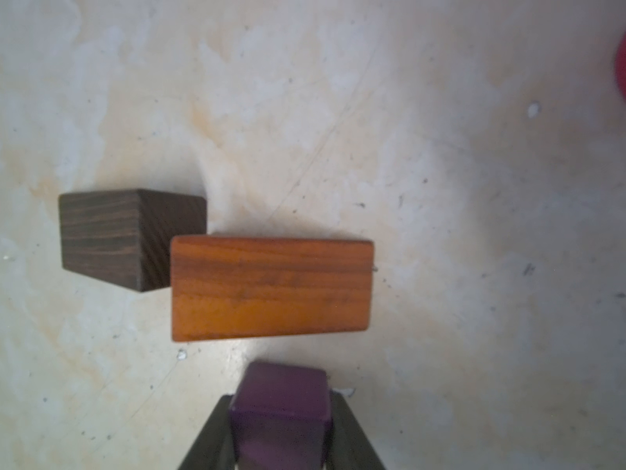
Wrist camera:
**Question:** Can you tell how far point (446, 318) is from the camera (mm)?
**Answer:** 94

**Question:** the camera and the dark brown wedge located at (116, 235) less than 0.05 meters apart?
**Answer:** No.

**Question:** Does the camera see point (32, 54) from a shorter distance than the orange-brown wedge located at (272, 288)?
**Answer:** No.

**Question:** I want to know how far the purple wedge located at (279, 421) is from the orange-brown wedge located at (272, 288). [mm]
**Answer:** 35

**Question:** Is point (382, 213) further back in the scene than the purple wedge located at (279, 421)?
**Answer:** Yes.

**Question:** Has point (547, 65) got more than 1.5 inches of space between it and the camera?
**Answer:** Yes.

